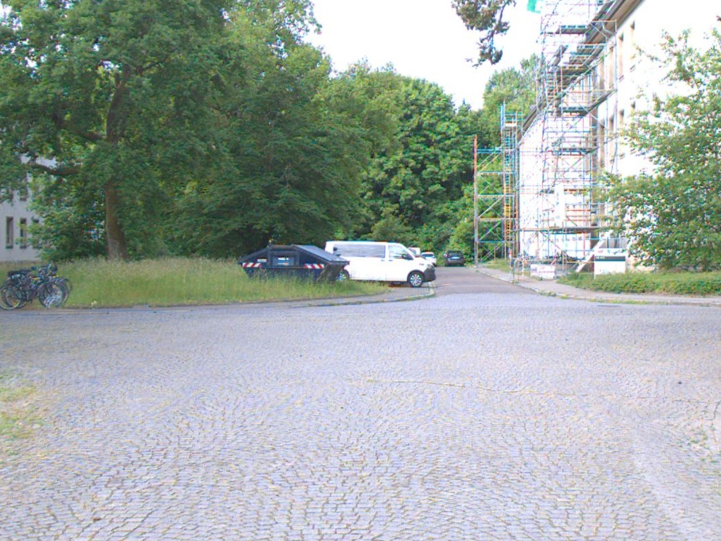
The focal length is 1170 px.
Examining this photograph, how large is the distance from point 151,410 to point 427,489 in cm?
477

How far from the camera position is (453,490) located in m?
7.65

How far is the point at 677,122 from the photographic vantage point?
4625 centimetres

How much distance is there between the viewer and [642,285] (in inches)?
1547

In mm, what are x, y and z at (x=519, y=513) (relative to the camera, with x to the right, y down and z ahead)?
(929, 1353, 6838)

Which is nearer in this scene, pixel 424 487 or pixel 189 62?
pixel 424 487

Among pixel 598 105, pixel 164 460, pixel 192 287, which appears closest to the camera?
pixel 164 460

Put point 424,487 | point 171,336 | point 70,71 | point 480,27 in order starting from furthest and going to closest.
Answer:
point 70,71, point 171,336, point 480,27, point 424,487

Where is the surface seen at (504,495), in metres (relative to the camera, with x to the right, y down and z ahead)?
(0.91, 1.37, 7.48)

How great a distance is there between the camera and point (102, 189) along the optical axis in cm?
5711

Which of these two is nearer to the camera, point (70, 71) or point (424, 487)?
point (424, 487)

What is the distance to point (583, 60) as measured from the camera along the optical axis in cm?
6615

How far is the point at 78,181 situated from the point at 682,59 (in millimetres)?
31633

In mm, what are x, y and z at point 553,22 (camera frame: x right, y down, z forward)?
(9988, -12258, 59995)

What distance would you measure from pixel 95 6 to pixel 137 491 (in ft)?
161

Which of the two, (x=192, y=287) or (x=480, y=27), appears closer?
(x=480, y=27)

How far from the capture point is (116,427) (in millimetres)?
10775

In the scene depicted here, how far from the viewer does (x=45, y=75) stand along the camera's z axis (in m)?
53.0

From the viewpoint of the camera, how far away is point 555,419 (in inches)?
415

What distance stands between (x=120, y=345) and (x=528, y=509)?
45.8ft

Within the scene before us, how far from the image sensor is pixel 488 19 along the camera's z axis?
1709cm

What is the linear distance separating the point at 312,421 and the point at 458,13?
766 centimetres

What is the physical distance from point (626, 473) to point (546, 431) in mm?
1855
